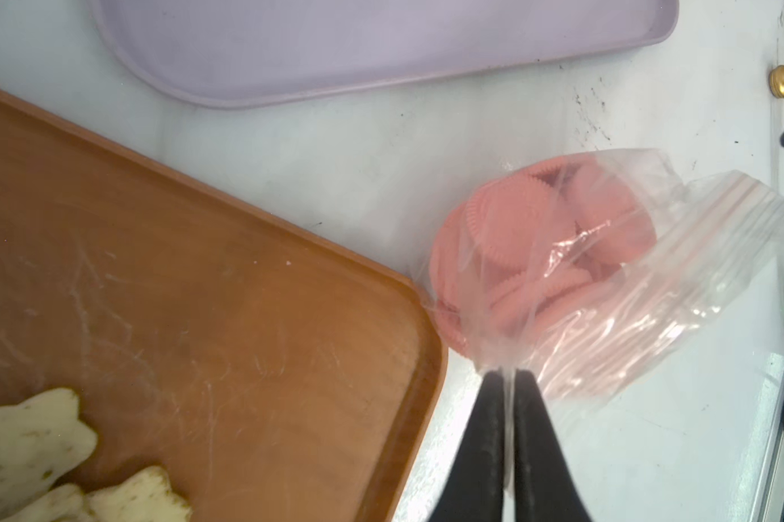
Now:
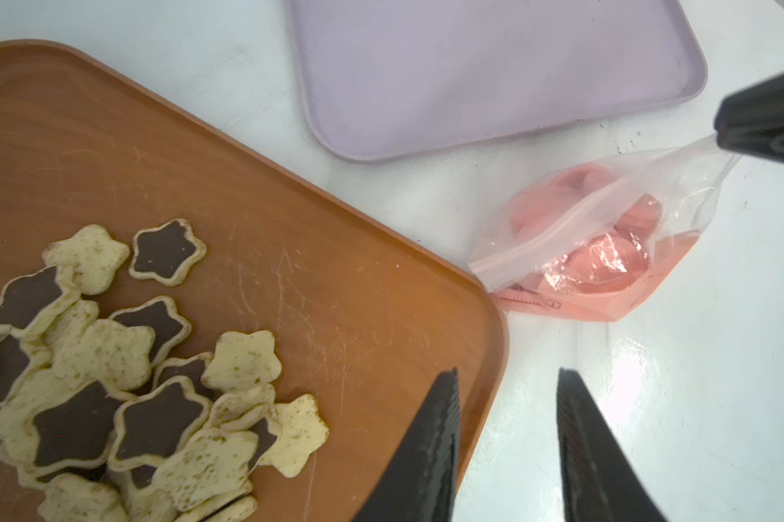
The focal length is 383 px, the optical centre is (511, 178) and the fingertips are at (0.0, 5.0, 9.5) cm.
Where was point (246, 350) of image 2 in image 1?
[16, 432]
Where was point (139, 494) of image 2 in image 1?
out of view
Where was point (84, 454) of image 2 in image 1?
out of view
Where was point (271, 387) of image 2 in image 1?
[71, 489]
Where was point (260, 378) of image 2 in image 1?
[52, 468]
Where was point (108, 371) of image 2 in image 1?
out of view
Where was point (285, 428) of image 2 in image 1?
out of view
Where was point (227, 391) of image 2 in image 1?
out of view
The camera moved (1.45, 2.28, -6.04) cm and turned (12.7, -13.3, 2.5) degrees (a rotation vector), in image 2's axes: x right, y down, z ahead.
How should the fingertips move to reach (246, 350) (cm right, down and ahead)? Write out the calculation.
Match in image 1: (16, 432)
Lens distortion: small
With the camera's turn undone = (16, 432) rotated by (-12.7, 13.3, -2.5) degrees = (155, 511)
Disparity in y = 511 - 350 = 161 px
Pixels from centre = 511 - 178 = 333 px
Depth = (focal length * move down - pixels from centre * move ahead) / disparity = (383 * 2.28 - 333 * (-6.04)) / 161 = (873.24 - (-2011.32)) / 161 = 2884.56 / 161 = 17.9 cm
Right of the camera ~ -12.4 cm
Down from the camera ~ 7.5 cm
Offset = (right, down, depth) - fingertips = (-12.4, 7.5, 17.9) - (0.0, 5.0, 9.5) = (-12.4, 2.5, 8.4) cm
Between the fingers? no
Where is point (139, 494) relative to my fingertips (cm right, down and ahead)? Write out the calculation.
Match in image 1: out of view, so can't triangulate
Estimated depth ~ 14.2 cm
Right of the camera ~ -13.8 cm
Down from the camera ~ 11.0 cm
Offset = (right, down, depth) - fingertips = (-13.8, 11.0, 14.2) - (0.0, 5.0, 9.5) = (-13.8, 6.0, 4.7) cm
Between the fingers? no
